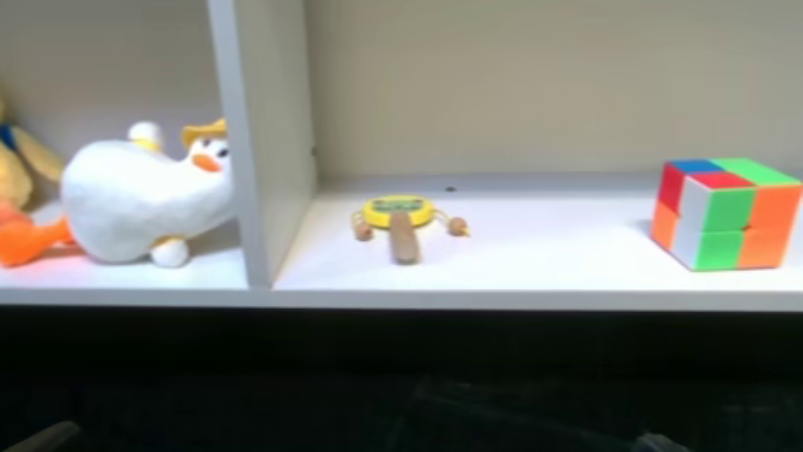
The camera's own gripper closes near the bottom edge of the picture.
Based on this wrist cam shot, is the colour cube left of where the TCP is now?
1: Yes
2: No
=> 2
Find the distance between the colour cube and the camera.
1: 292 mm
2: 460 mm
=> 1
Verify: TCP axis passes within 40 mm of the small wooden rattle drum.
1: No
2: Yes
=> 1
Approach-axis distance from fingertips to the small wooden rattle drum, please.
1: 285 mm
2: 542 mm
3: 149 mm
4: 1032 mm
=> 1
